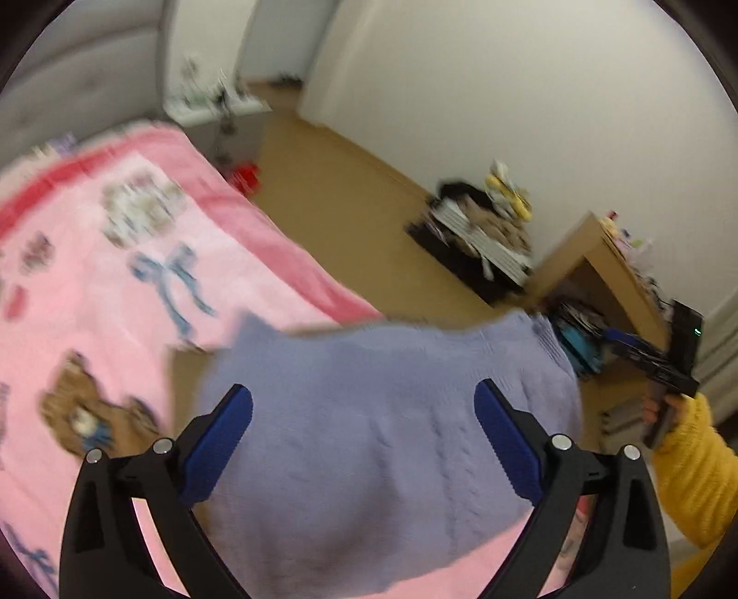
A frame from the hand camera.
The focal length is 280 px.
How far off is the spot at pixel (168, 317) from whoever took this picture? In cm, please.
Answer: 36.1 centimeters, roughly.
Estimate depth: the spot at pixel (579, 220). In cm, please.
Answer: That's 134.5 centimeters.
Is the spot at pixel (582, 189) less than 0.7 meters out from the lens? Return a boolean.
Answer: false
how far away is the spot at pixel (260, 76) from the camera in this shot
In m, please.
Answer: It's 2.362 meters away.
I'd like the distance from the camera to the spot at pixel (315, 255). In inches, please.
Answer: About 50.0 inches.
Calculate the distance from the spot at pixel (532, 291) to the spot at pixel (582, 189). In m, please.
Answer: The distance is about 0.739 meters.
